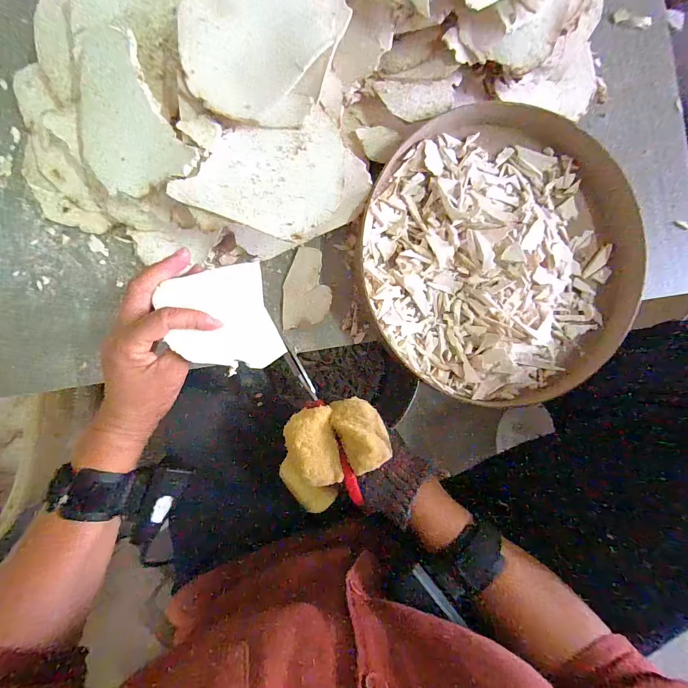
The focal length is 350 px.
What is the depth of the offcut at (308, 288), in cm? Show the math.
Edges: (306, 246), (306, 327)
Physical size ≈ 8.5 cm
Size in the image = 327 - 246 = 81 px
Depth = focal length · physical size / size in the image = 350 · 8.5 / 81 = 36.7 cm
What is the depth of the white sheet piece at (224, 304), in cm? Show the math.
Edges: (163, 341), (266, 309)
Physical size ≈ 9.4 cm
Size in the image = √((266 - 163)² + (341 - 309)²) = 108 px
Depth = focal length · physical size / size in the image = 350 · 9.4 / 108 = 30.5 cm
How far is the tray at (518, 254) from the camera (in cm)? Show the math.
Edges: (501, 102), (501, 407)
Physical size ≈ 32.5 cm
Size in the image = 407 - 102 = 305 px
Depth = focal length · physical size / size in the image = 350 · 32.5 / 305 = 37.3 cm
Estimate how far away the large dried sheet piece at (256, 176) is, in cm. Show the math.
Edges: (167, 183), (371, 183)
Physical size ≈ 17.1 cm
Size in the image = 371 - 167 = 204 px
Depth = focal length · physical size / size in the image = 350 · 17.1 / 204 = 29.3 cm
